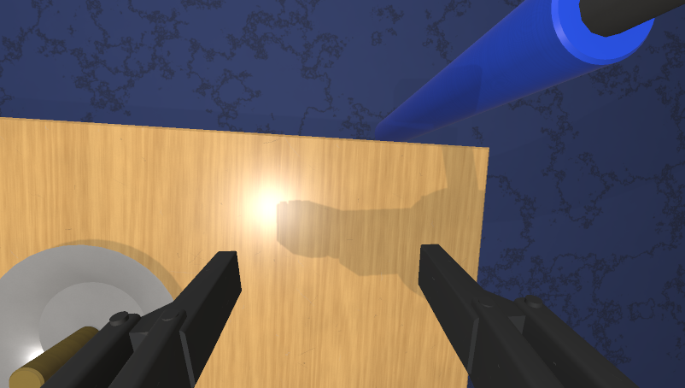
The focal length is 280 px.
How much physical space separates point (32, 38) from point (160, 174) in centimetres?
107.3

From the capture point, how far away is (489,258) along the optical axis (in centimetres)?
99.4

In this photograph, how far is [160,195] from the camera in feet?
0.75

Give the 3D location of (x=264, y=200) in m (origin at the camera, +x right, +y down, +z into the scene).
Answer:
(-0.066, 0.006, 0.236)

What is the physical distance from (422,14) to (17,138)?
101.7cm

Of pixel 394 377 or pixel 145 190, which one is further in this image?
pixel 394 377

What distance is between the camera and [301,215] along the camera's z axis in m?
0.24

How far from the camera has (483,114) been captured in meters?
0.96

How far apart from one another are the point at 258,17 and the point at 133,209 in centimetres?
86.0

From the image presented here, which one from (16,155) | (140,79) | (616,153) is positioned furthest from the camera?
(616,153)

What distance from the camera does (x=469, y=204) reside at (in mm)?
251

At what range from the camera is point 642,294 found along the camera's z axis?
105.6 centimetres

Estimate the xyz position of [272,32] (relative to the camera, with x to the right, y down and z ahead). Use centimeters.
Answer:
(-22.1, -50.4, 88.0)

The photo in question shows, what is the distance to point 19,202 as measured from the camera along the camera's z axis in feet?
0.72

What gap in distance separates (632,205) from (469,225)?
1206 mm

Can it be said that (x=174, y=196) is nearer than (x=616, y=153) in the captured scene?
Yes

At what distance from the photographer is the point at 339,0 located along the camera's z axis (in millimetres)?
891

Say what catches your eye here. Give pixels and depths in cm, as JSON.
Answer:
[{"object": "plate", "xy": [60, 303], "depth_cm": 22.3}, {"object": "cylinder", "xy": [48, 363], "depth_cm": 18.4}]
